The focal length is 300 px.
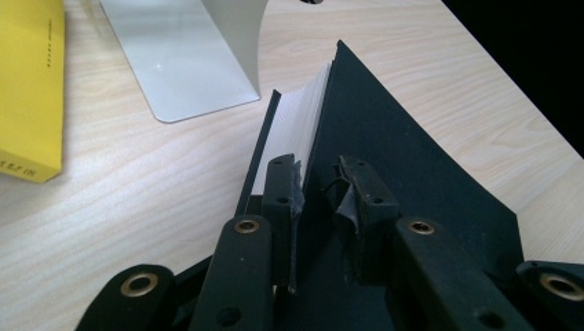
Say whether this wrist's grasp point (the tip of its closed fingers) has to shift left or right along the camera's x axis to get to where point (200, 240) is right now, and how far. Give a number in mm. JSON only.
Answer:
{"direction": "left", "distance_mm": 66}

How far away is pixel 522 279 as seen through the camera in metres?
0.057

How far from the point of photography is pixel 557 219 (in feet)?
1.019

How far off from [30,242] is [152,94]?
0.118 metres

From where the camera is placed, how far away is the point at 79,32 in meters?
0.226

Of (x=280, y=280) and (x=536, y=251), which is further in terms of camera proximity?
(x=536, y=251)

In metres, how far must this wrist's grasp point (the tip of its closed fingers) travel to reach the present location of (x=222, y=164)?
0.117

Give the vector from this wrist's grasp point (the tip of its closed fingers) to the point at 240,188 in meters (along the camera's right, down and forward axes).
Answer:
(-0.045, 0.008, 0.097)

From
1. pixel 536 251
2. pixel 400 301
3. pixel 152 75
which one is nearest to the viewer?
pixel 400 301

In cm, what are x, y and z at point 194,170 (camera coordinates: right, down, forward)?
(-6.6, 0.3, 20.5)

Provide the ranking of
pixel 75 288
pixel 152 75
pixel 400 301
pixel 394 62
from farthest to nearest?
pixel 394 62, pixel 152 75, pixel 75 288, pixel 400 301

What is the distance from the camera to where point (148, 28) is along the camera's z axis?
0.248 metres

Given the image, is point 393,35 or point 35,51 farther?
point 393,35

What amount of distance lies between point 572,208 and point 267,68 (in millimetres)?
363

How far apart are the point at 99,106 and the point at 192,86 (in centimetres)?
6.6

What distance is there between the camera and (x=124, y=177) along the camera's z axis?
0.188 meters

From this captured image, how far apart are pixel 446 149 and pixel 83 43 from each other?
334 millimetres

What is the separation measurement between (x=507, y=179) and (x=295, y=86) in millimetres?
246

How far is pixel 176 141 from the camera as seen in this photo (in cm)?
21.1

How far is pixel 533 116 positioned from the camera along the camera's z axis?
0.394m

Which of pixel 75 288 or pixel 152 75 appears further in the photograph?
pixel 152 75

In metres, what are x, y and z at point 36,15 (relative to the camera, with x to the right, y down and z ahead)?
(-0.164, -0.096, 0.191)

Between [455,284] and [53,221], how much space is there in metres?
0.197

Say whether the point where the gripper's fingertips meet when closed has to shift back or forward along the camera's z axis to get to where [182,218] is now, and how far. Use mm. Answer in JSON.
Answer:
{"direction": "forward", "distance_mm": 75}

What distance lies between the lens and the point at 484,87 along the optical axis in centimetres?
38.6

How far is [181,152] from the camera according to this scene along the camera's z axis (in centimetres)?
20.8

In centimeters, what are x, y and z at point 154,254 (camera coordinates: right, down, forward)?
(-8.0, 5.2, 17.4)
